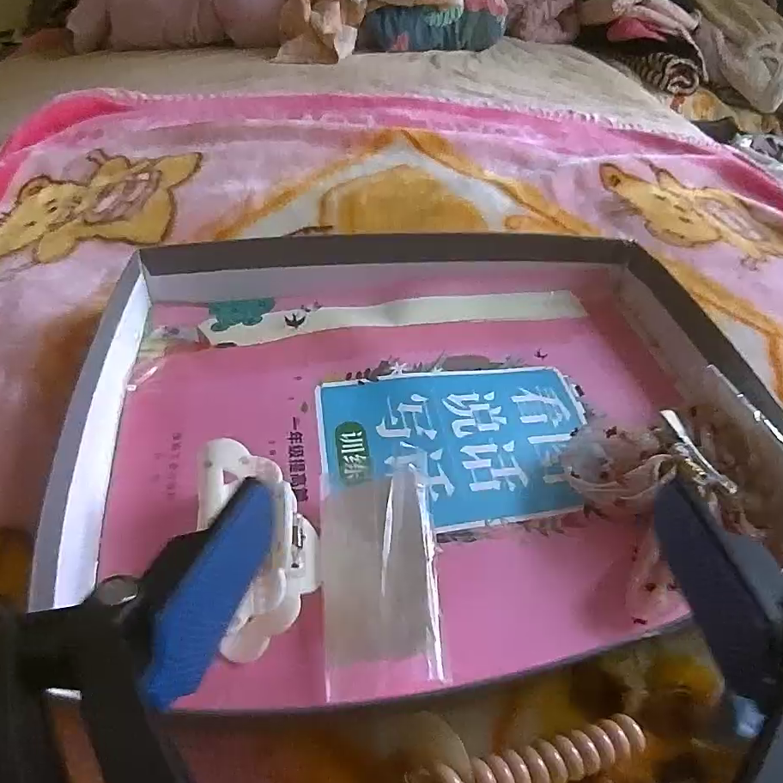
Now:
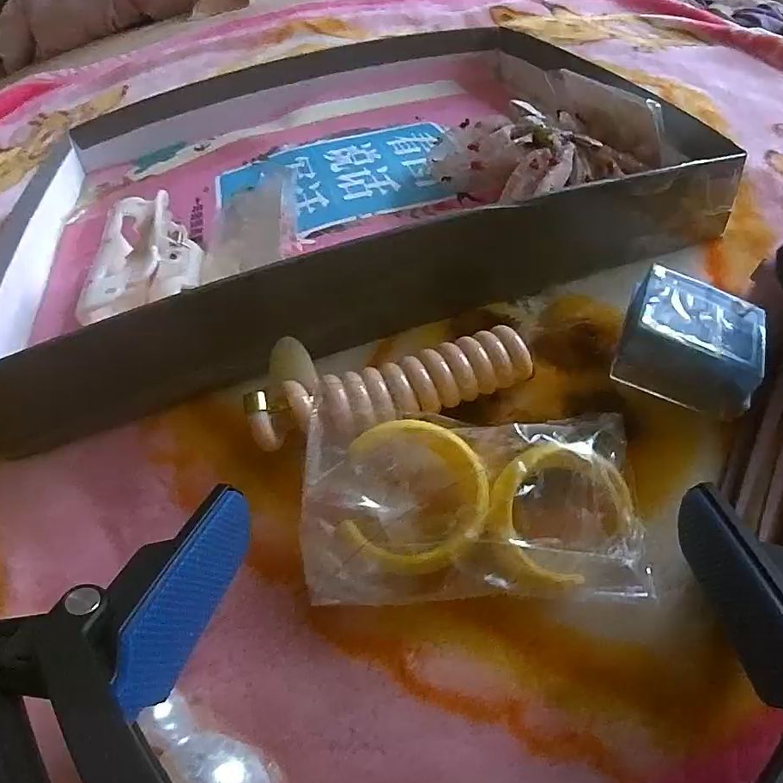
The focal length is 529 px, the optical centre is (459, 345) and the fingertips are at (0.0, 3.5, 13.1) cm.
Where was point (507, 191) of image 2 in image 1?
[645, 544]
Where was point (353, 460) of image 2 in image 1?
out of view
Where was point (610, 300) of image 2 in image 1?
[706, 662]
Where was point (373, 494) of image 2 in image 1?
out of view
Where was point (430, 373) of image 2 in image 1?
[564, 758]
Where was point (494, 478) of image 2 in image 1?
out of view
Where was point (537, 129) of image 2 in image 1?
[683, 463]
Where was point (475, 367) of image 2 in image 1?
[601, 754]
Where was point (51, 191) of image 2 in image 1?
[118, 339]
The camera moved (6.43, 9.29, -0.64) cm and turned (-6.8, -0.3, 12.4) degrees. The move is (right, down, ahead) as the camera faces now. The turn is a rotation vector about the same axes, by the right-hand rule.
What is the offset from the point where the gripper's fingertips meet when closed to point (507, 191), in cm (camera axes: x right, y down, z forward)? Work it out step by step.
Same point in image 1: (645, 544)
Lens distortion: too large to triangulate
Depth ≈ 18.9 cm
Right of the camera ≈ 1.8 cm
Down from the camera ≈ -5.7 cm
Offset = (right, down, depth) − fingertips = (1.8, -5.7, 18.9) − (0.0, 3.5, 13.1) = (1.8, -9.2, 5.8) cm
Would the fingertips close on that exact spot? no
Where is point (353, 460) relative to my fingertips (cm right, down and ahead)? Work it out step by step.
Same point in image 1: out of view, so can't triangulate
Depth ≈ 11.9 cm
Right of the camera ≈ -2.5 cm
Down from the camera ≈ 2.7 cm
Offset = (right, down, depth) − fingertips = (-2.5, 2.7, 11.9) − (0.0, 3.5, 13.1) = (-2.5, -0.8, -1.2) cm
Would the fingertips close on that exact spot? maybe
